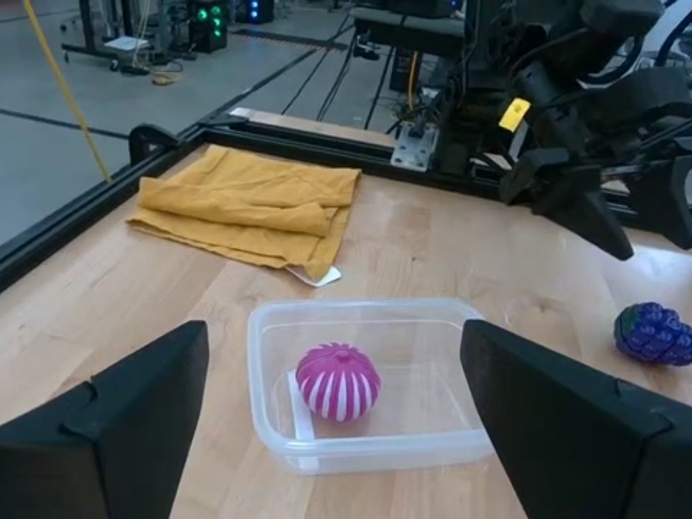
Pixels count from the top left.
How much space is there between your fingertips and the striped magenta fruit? 203 millimetres
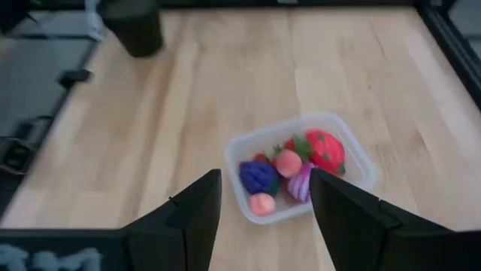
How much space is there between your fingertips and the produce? 192 millimetres
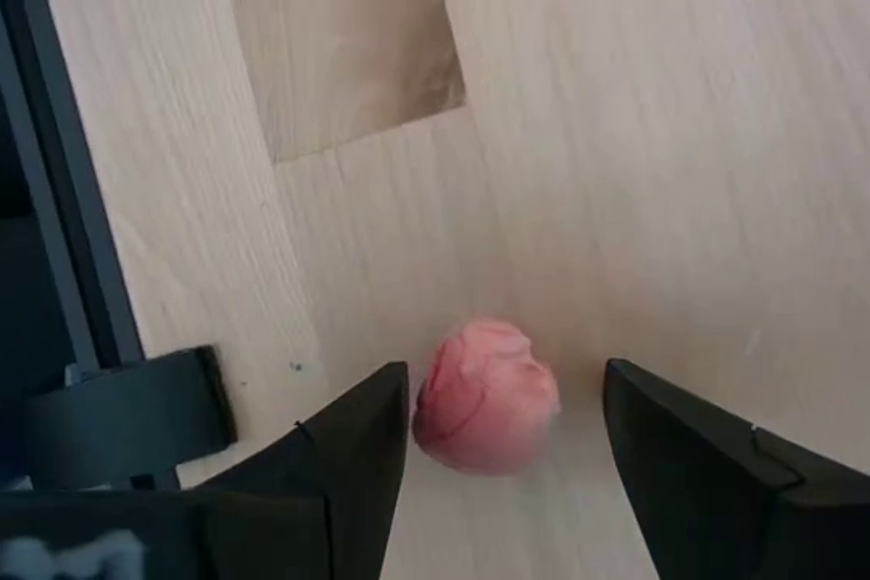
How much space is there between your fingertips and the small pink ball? 14 millimetres
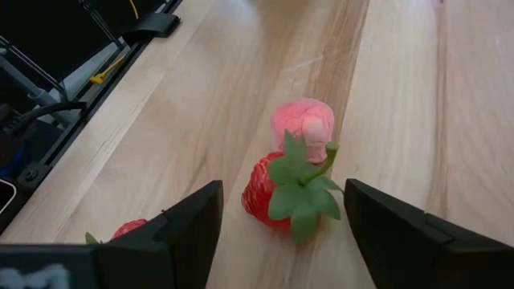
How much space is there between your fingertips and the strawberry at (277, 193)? 16 millimetres
